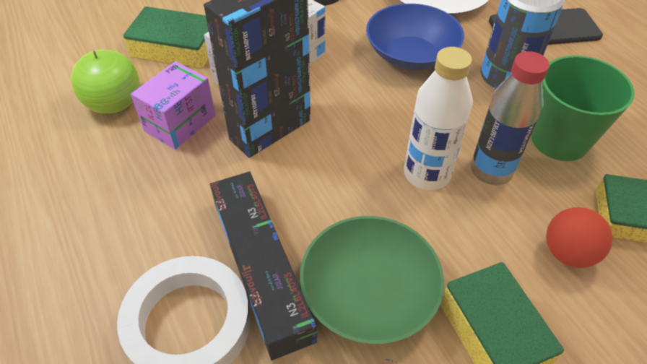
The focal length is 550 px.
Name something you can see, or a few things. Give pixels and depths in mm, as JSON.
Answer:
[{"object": "ball", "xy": [579, 237], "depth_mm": 490}, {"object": "box", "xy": [261, 68], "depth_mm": 537}, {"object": "bowl", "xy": [413, 35], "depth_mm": 747}]

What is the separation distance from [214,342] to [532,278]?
11.76 inches

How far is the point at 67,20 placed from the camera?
77.4 cm

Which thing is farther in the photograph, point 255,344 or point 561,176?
point 561,176

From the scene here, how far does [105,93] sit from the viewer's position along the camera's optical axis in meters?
0.611

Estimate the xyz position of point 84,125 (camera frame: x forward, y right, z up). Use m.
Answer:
(0.645, -0.281, 0.067)

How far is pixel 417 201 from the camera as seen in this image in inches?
22.70

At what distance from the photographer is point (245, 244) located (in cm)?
50.1

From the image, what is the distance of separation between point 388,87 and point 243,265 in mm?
318

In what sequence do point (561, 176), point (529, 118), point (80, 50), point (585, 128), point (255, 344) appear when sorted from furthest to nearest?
point (80, 50) > point (561, 176) > point (585, 128) > point (529, 118) > point (255, 344)

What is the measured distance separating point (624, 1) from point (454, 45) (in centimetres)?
30.9

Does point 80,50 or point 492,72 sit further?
point 80,50

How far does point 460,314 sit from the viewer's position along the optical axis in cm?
46.4

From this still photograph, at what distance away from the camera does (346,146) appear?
62.5cm

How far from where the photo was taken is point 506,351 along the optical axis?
434 millimetres

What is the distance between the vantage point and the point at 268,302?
0.465 metres

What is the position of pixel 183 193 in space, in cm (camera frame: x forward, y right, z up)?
(58.3, -14.8, -1.2)

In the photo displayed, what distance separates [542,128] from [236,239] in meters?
0.348
